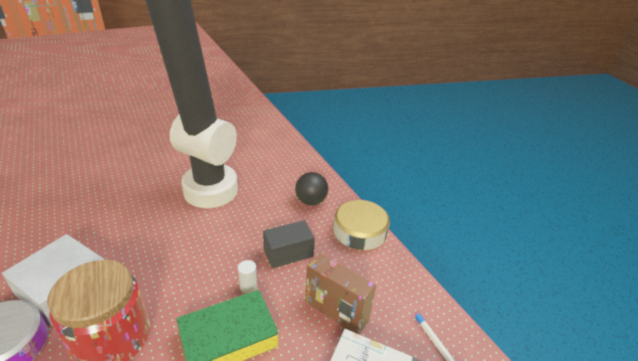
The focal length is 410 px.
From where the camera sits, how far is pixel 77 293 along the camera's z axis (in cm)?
42.6

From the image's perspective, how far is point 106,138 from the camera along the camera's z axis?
0.838 m

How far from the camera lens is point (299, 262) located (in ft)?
1.967

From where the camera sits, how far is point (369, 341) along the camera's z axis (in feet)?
1.509

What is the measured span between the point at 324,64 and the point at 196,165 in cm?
236.3

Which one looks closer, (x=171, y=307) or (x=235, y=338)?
(x=235, y=338)

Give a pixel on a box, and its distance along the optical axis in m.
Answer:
[339,293], 0.489 m

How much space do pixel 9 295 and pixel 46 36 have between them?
1070mm

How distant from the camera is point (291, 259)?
1.939ft

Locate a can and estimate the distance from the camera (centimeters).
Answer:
(361,225), 61.9 centimeters

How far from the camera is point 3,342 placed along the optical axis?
0.442 meters

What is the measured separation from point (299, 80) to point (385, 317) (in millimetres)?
2532

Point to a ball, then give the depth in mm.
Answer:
(311,189), 666 mm

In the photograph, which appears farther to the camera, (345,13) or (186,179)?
(345,13)

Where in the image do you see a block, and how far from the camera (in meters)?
(288,244), 0.572 meters

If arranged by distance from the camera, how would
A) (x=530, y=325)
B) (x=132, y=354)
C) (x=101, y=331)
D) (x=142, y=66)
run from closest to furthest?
(x=101, y=331) < (x=132, y=354) < (x=142, y=66) < (x=530, y=325)

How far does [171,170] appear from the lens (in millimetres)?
764

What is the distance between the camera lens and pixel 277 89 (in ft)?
9.507

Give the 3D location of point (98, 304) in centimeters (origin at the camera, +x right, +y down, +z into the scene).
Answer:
(-22.3, 12.5, 41.7)

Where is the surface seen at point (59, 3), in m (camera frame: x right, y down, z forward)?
(-1.048, -0.716, 1.672)

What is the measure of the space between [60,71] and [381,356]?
109.2cm
